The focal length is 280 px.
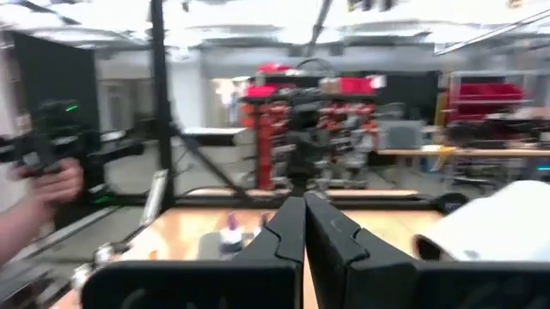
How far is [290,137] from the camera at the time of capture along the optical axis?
0.592m

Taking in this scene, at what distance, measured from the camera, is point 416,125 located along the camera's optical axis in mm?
2187

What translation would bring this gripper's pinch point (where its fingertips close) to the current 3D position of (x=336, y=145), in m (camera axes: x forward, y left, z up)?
(0.498, -0.120, 0.041)

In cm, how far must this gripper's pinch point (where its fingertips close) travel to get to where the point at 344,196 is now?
72.2

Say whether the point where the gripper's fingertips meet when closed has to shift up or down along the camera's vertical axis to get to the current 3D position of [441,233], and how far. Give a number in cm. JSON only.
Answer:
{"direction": "down", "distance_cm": 7.0}

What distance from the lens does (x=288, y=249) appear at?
6.4cm

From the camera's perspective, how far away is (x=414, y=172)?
3.721 m

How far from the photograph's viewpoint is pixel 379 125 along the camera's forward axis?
2278 millimetres

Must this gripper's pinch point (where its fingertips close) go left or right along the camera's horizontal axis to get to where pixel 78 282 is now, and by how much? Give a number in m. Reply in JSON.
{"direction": "left", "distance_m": 0.291}

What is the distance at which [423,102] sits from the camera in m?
3.828

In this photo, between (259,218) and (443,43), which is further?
(443,43)

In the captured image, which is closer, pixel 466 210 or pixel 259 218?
pixel 466 210

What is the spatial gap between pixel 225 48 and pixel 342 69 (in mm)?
1981

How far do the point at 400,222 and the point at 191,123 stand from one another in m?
4.545

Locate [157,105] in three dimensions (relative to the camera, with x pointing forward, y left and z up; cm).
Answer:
(71.2, 30.3, 12.9)

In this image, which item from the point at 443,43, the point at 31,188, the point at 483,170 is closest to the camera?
the point at 31,188

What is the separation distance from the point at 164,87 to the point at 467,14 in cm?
512.3

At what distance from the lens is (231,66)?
4.698 meters

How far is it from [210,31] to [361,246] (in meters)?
5.147

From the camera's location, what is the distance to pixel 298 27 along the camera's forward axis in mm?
4580

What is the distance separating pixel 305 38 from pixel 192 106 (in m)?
2.206

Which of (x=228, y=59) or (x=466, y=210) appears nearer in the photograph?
(x=466, y=210)

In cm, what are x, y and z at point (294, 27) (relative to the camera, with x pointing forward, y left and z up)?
(450.1, -29.0, 208.2)

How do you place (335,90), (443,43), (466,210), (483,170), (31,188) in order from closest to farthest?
(466,210), (31,188), (335,90), (483,170), (443,43)

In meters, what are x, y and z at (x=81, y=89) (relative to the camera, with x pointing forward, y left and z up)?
(2.633, 1.857, 0.628)

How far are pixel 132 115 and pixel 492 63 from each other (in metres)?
5.705

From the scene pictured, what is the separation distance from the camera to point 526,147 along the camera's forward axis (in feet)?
7.894
